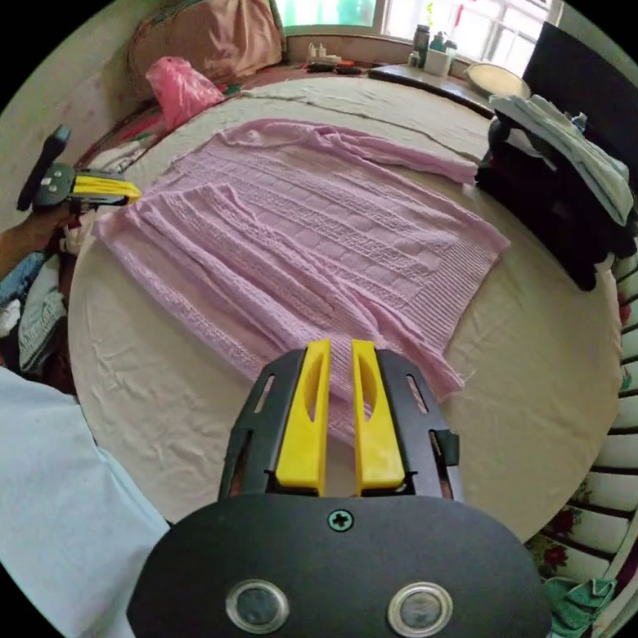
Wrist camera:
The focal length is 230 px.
**Quick one: depth of the point at (530, 412)? Tell me briefly.**
It's roughly 17.7 centimeters from the lens.

**How far is the point at (381, 464) from where the picture was taken? Tell me briefly.**
Roughly 5.7 centimeters.

**How far from the camera would you say the point at (499, 478) is? Tell me briefly.**
That's 15.4 centimeters.

